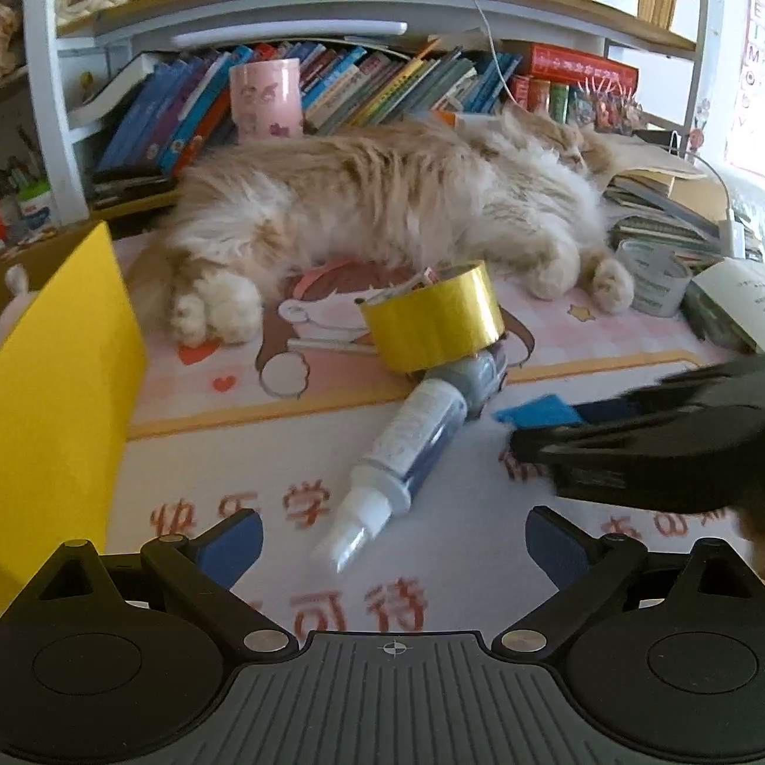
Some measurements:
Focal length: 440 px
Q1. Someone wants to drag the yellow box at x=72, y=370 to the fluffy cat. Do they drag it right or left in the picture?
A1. right

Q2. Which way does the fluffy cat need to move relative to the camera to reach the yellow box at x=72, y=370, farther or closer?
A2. closer

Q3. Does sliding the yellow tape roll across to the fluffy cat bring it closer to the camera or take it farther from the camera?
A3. farther

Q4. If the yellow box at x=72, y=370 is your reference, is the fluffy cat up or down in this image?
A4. up

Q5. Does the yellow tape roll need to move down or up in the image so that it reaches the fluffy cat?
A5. up

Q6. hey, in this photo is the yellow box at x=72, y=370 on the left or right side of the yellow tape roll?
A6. left

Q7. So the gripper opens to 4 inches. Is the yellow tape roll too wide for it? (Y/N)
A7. N

